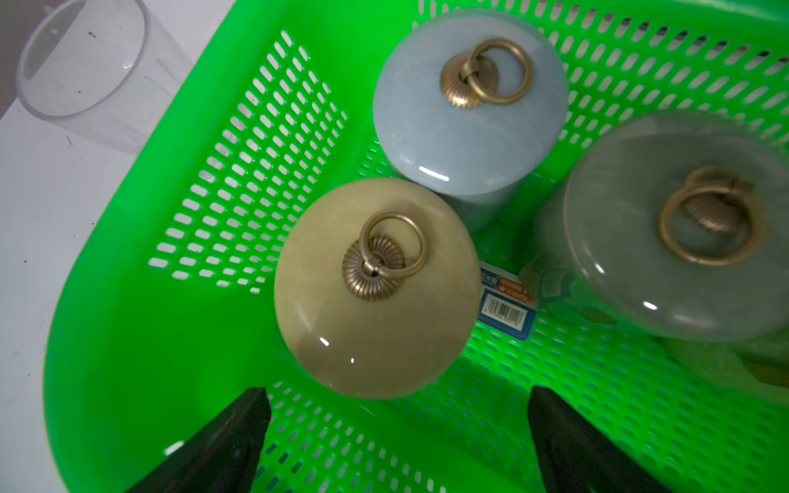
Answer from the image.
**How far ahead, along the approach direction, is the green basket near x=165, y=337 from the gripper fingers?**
0.03 metres

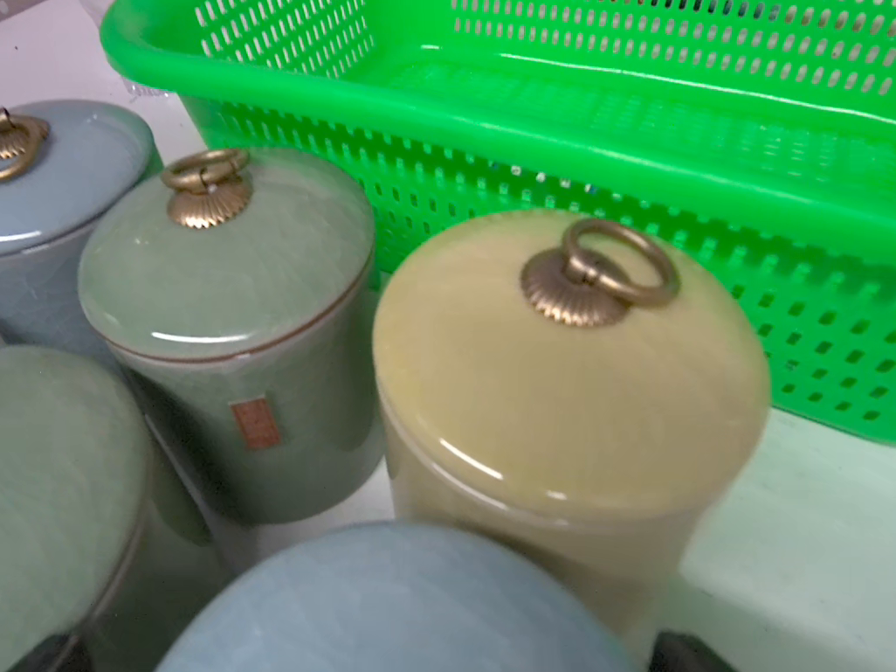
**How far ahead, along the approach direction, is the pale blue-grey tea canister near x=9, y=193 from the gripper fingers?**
0.10 metres

